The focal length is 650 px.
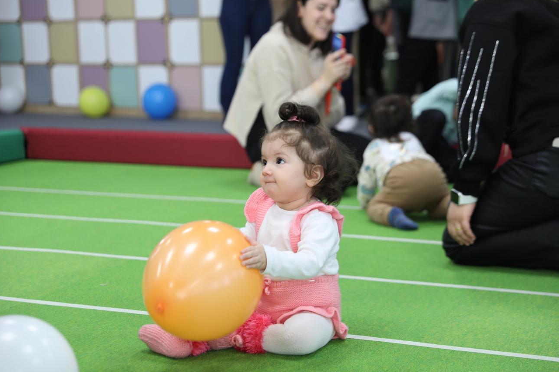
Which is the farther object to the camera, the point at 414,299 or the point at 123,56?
the point at 123,56

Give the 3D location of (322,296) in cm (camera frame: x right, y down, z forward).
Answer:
(12, 31, 181)

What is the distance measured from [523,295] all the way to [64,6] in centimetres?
528

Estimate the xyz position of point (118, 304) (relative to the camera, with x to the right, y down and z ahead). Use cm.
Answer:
(-53, 39, 214)

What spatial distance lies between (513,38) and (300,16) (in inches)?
64.9

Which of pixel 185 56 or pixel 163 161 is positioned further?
pixel 185 56

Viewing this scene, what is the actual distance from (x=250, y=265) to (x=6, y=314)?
933 millimetres

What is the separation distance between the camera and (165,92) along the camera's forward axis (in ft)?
19.1

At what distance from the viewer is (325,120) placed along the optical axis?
154 inches

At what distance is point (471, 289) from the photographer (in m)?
2.35

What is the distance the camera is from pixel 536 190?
239cm

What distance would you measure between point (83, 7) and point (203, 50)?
1278mm

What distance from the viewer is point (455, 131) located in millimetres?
4361

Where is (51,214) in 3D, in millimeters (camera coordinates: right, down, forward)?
(-1204, 151, 3416)

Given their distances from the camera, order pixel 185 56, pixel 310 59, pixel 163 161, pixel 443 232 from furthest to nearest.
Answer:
pixel 185 56 > pixel 163 161 > pixel 310 59 > pixel 443 232

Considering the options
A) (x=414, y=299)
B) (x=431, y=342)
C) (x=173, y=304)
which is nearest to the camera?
(x=173, y=304)

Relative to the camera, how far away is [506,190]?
2.46 m

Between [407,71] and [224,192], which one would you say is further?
[407,71]

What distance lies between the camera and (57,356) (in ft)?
4.45

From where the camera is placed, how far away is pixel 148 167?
4854mm

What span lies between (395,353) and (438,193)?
1600mm

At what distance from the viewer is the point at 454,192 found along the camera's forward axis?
249cm

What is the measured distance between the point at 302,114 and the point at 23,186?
2.91 metres
